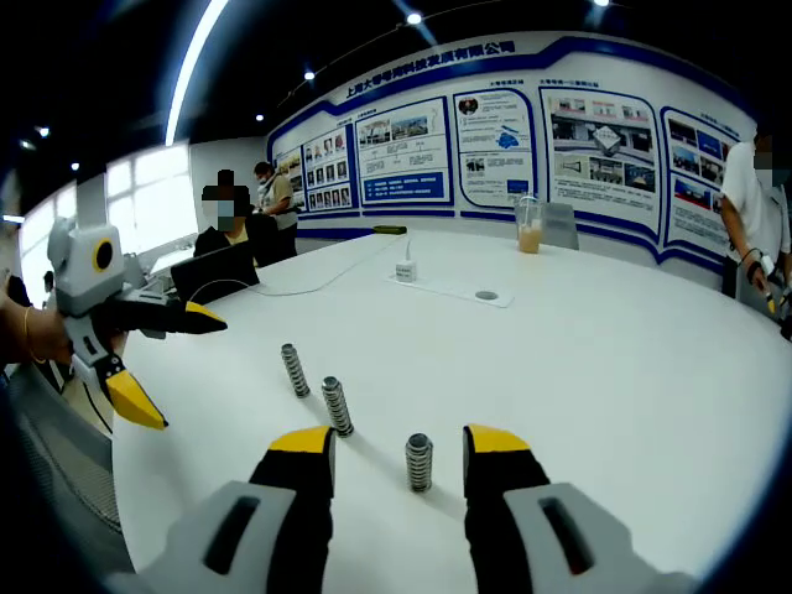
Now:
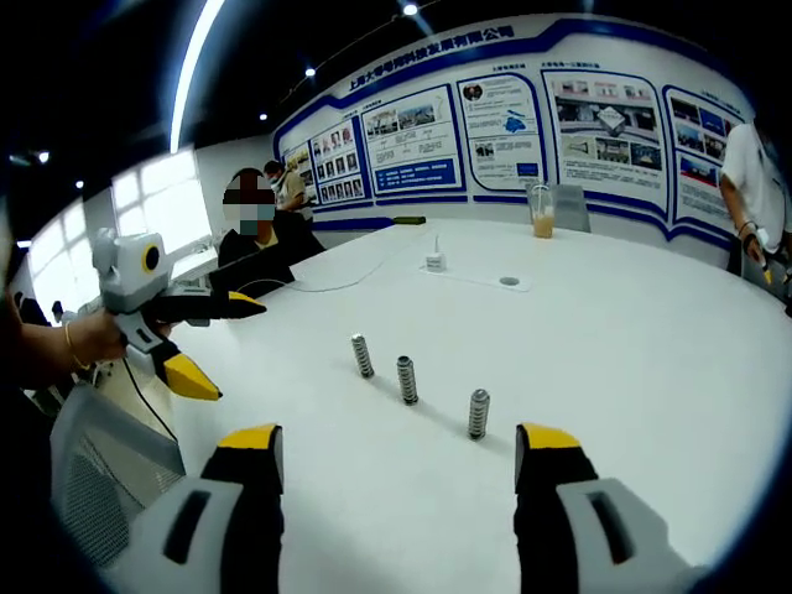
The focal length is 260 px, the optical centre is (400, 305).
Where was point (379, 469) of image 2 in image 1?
hidden
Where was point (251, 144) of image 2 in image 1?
[246, 144]
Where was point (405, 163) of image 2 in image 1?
[394, 175]
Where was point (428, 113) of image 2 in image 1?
[422, 125]
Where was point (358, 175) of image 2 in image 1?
[347, 183]
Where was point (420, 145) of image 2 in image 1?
[410, 157]
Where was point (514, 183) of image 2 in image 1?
[502, 200]
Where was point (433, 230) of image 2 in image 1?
[407, 238]
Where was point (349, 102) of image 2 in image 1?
[345, 109]
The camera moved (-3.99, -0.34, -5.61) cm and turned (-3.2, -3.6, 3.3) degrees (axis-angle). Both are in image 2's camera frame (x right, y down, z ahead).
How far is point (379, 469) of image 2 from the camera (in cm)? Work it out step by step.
Match in image 1: hidden, so can't triangulate
Estimated depth ~ 19.4 cm
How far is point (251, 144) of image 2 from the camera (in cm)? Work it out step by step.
Match in image 1: (246, 144)
Lens distortion: too large to triangulate
Estimated depth ~ 353.8 cm
